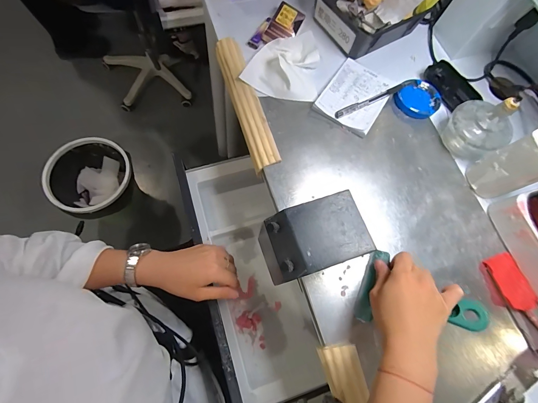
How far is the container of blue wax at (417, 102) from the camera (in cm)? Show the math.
Opposite edges: (402, 85), (433, 114)
Real size parallel to the image plane ~ 7.9 cm
Size in the image = sqrt((433 - 402)**2 + (114 - 85)**2) = 42 px
Focal length ~ 280 px
Depth = focal length * real size / size in the image = 280 * 7.9 / 42 = 52.7 cm
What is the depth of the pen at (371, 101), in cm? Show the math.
Opposite edges: (334, 116), (416, 80)
Real size parallel to the image plane ~ 16.0 cm
Size in the image = sqrt((416 - 334)**2 + (116 - 80)**2) = 90 px
Depth = focal length * real size / size in the image = 280 * 16.0 / 90 = 49.8 cm
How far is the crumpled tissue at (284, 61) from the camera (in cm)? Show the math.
Opposite edges: (240, 73), (314, 73)
Real size parallel to the image plane ~ 13.7 cm
Size in the image = 314 - 240 = 74 px
Depth = focal length * real size / size in the image = 280 * 13.7 / 74 = 51.8 cm
